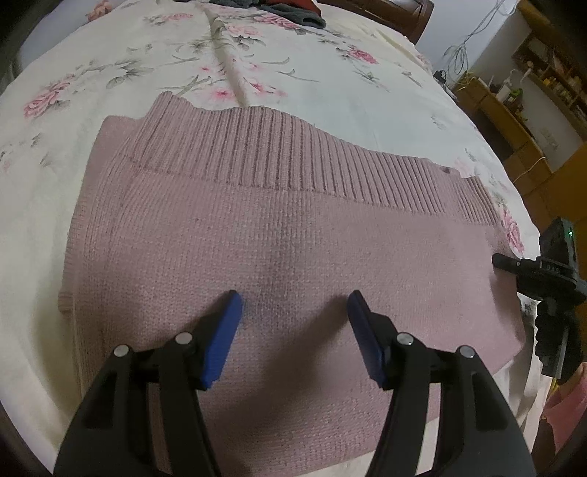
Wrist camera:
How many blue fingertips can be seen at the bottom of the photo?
Two

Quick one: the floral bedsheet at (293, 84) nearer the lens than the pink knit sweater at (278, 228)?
no

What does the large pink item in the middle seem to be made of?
Soft knitted fabric

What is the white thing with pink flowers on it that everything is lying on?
It is a floral sheet or cover spread over the surface.

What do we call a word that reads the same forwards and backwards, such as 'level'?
A word that reads the same both ways is called a palindrome.

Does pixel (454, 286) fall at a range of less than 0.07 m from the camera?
no

